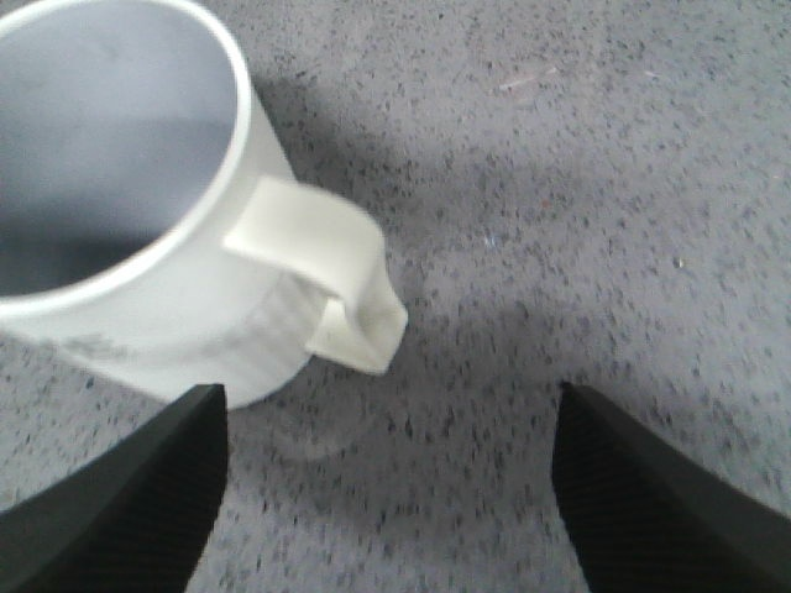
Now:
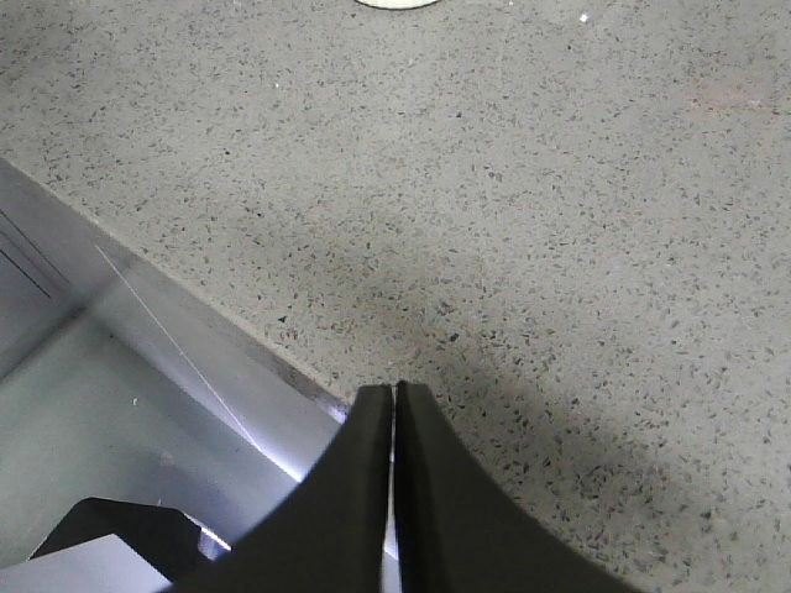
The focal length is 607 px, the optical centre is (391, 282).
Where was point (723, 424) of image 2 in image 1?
out of view
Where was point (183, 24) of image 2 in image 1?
out of view
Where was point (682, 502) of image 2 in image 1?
out of view
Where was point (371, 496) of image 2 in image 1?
on the gripper
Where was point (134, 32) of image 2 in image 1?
out of view
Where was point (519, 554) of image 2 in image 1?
on the gripper
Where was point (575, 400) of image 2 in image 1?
out of view
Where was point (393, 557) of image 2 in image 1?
moved
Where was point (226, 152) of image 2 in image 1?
out of view
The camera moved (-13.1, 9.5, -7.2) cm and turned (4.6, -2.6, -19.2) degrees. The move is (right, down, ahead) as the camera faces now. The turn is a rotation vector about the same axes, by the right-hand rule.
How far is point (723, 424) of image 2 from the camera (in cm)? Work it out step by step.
Same point in image 1: out of view, so can't triangulate
Depth by eye ≈ 20.6 cm
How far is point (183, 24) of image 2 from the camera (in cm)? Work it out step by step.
Same point in image 1: out of view, so can't triangulate
Depth by eye ≈ 31.9 cm
